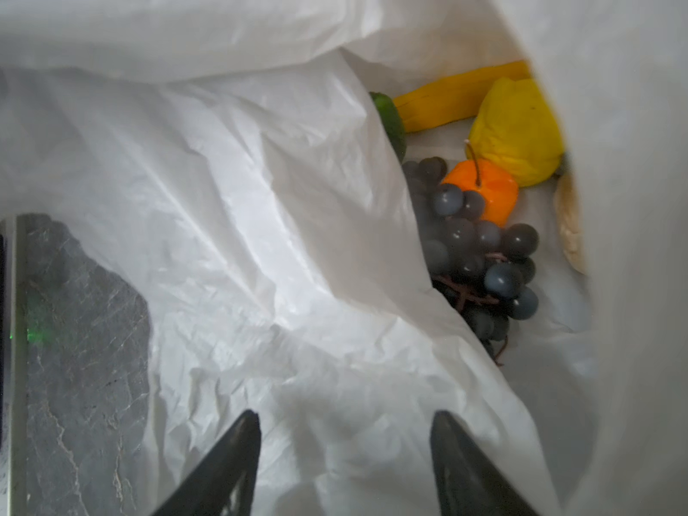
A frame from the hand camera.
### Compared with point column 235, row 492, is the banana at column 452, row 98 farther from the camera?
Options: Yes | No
Yes

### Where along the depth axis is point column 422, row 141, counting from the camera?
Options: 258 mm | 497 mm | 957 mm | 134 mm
258 mm

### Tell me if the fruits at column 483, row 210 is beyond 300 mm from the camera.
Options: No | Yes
No

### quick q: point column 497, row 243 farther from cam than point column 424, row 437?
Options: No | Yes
Yes

